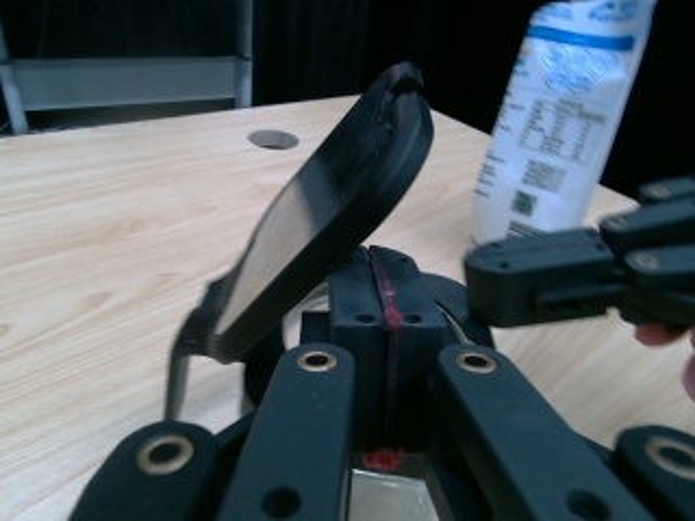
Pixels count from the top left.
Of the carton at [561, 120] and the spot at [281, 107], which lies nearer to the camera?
The carton at [561, 120].
